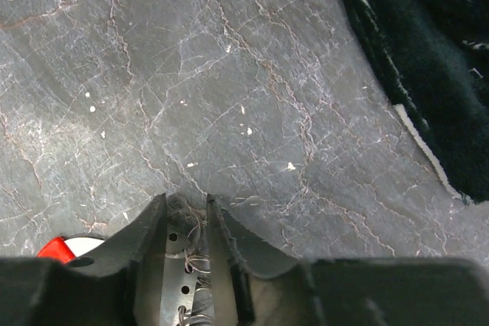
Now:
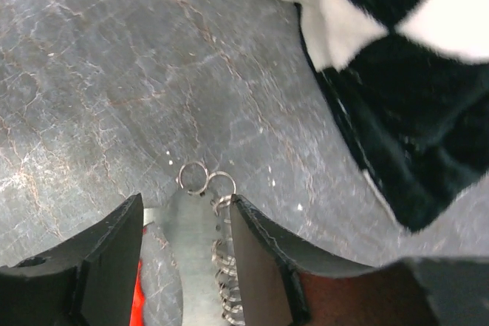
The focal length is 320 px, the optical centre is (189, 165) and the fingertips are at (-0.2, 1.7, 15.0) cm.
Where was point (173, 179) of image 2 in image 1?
[98, 133]
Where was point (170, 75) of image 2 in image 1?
out of view
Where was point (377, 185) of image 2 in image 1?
[419, 126]
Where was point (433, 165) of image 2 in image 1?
out of view
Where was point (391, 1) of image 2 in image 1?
out of view
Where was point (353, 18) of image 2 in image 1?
out of view
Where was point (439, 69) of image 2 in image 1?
out of view
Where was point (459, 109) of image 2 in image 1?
out of view
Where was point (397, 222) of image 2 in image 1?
[449, 184]
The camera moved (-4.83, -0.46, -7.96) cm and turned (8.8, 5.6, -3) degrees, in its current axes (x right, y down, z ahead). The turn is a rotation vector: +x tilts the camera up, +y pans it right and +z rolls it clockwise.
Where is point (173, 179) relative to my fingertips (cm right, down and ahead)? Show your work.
Same point in image 1: (98, 133)
Lens distortion: small
Without the rotation = (98, 133) rotated by (-8.8, -5.6, 3) degrees = (64, 176)
Parallax in x = 64 − 173 = -109 px
Pixels from centre = 64 − 189 = -125 px
Depth = (focal length × move right − pixels from centre × move ahead) ÷ parallax = (320 × (-4.83) − (-125) × (-7.96)) ÷ (-109) = (-1545.6 − 995) ÷ (-109) = -2540.6 ÷ (-109) = 23.3 cm
Right of the camera = (x − centre x) × depth ÷ focal length = (173 − 189) × 23.3 ÷ 320 = -1.2 cm
Down from the camera = (y − centre y) × depth ÷ focal length = (179 − 165) × 23.3 ÷ 320 = 1.0 cm
From the fingertips = (right, down, depth) − fingertips = (-1.2, 1.0, 23.3) − (-0.2, 1.7, 15.0) = (-1.0, -0.7, 8.3) cm
Between the fingers? no
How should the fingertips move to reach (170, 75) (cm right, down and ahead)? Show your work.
Same point in image 1: out of view, so can't triangulate
Estimated depth ≈ 24.1 cm
Right of the camera = (x − centre x) × depth ÷ focal length = (170 − 189) × 24.1 ÷ 320 = -1.4 cm
Down from the camera = (y − centre y) × depth ÷ focal length = (75 − 165) × 24.1 ÷ 320 = -6.8 cm
From the fingertips = (right, down, depth) − fingertips = (-1.4, -6.8, 24.1) − (-0.2, 1.7, 15.0) = (-1.2, -8.5, 9.1) cm
Between the fingers? no
